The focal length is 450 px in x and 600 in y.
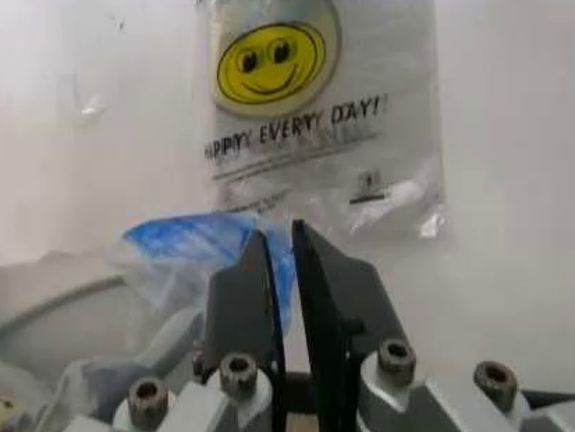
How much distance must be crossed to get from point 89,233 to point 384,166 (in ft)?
1.62

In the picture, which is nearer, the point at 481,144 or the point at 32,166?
the point at 481,144

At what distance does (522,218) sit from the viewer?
1.571ft

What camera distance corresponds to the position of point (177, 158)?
0.62 m

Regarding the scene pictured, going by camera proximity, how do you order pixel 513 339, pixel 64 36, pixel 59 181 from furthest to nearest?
pixel 59 181, pixel 64 36, pixel 513 339

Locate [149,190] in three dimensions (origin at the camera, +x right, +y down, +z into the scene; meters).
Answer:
(-0.204, -0.029, 0.653)

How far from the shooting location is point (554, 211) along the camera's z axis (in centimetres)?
46.6

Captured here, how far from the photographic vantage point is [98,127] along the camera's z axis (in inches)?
25.96

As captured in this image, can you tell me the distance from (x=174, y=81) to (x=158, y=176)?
0.11 metres

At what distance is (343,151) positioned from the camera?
51.1cm

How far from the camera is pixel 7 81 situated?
70.6 centimetres

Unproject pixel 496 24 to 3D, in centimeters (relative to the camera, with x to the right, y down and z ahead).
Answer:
(18.9, -13.0, 44.3)

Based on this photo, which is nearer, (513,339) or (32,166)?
(513,339)

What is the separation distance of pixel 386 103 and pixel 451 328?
0.684 feet

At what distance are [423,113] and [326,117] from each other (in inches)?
3.88

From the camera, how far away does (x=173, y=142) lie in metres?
0.61

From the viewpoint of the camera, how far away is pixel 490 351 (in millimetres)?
526
